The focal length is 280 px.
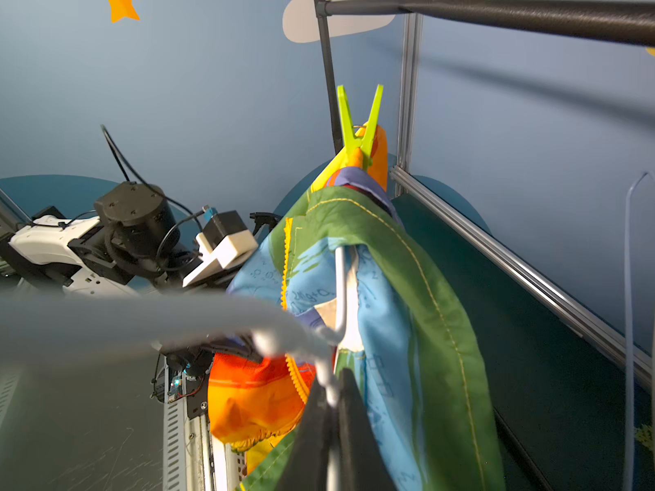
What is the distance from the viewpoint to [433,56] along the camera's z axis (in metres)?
0.708

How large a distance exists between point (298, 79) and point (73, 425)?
2.952 ft

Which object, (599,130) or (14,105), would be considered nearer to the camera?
(599,130)

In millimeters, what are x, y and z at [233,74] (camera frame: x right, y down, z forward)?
(-221, -376, 629)

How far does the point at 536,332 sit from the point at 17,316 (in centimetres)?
80.2

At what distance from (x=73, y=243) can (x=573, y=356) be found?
2.984 ft

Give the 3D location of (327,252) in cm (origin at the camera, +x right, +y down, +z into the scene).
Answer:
(0.0, 0.2, 11.9)

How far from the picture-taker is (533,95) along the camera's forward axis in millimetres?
524

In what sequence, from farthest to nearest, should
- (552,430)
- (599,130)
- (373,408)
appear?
(552,430)
(599,130)
(373,408)

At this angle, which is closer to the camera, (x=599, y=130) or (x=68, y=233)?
(x=68, y=233)

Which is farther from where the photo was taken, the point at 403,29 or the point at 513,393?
the point at 403,29

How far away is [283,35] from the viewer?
62.3 centimetres

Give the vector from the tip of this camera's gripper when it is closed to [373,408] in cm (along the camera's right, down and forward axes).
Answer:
(1.6, 0.7, 0.1)

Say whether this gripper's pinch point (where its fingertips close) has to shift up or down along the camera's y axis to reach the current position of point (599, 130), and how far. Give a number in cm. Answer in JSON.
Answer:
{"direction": "up", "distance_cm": 22.5}

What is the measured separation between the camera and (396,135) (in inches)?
36.04

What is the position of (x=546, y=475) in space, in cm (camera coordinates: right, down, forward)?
(35.9, 35.2, 46.9)

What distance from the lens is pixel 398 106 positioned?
85.3cm

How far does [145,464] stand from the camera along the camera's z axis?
1.800ft

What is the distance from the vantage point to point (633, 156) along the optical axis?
0.428 m

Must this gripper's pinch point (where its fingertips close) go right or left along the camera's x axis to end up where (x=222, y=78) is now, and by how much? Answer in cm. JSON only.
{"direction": "left", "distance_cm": 24.7}

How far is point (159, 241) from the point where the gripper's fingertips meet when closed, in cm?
29.3

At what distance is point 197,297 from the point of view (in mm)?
66

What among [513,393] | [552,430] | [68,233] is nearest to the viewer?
[68,233]

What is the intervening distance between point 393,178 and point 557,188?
1.711 feet

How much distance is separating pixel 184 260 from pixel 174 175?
1.578 feet

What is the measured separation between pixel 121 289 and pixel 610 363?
937 mm

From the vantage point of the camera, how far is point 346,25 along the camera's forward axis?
66.3cm
